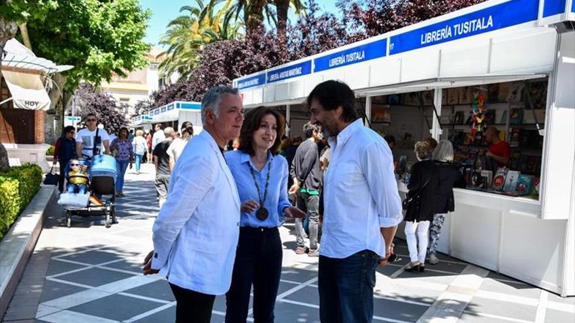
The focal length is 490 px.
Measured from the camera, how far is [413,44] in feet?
24.8

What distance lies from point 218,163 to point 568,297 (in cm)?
477

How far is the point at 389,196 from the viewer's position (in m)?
2.55

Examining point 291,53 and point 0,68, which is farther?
point 291,53

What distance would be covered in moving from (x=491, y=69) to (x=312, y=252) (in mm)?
3314

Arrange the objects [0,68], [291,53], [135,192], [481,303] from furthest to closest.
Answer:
[291,53]
[135,192]
[0,68]
[481,303]

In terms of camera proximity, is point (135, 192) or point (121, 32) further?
point (121, 32)

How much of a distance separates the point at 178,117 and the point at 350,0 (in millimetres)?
10233

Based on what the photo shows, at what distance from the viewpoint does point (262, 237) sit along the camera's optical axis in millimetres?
3137

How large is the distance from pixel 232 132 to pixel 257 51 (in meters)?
18.9

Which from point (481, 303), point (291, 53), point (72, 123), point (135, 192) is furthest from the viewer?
point (72, 123)

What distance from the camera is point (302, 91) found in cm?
1066

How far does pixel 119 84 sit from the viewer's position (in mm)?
74188

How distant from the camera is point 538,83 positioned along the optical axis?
6.97 meters

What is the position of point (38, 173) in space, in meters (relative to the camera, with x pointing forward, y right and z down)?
(9.56, -4.88, 0.24)

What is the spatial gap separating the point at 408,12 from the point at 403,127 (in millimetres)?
7136

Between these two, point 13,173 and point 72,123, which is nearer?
point 13,173

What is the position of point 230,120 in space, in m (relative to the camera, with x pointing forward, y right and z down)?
(2.55, -0.30, -0.21)

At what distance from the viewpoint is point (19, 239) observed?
5668mm

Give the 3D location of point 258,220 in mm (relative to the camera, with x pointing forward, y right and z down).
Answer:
(3135, -186, 381)

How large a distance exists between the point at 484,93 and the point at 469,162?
121cm

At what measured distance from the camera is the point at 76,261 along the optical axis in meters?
6.16

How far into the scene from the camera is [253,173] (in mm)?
3303
